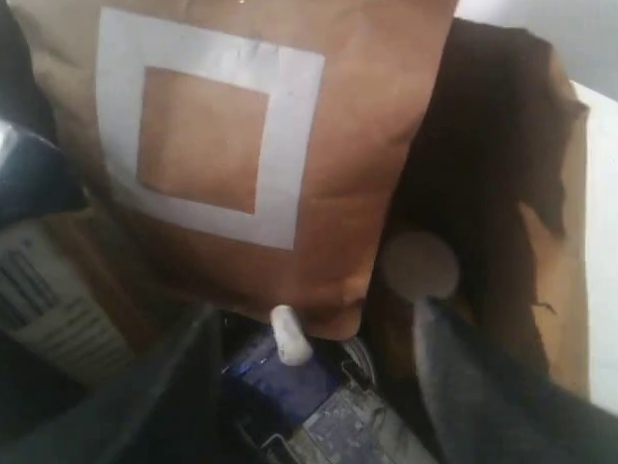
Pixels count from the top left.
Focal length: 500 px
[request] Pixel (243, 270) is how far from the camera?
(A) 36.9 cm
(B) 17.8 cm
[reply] B
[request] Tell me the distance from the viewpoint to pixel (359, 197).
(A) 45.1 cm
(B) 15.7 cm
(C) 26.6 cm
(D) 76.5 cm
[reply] B
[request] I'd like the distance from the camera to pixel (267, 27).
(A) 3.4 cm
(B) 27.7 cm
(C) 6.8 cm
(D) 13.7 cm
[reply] D
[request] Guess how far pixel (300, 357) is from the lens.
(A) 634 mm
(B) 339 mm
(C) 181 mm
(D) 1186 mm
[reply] C
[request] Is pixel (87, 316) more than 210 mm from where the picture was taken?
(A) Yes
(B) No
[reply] B
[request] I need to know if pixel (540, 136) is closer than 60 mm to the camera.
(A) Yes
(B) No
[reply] B
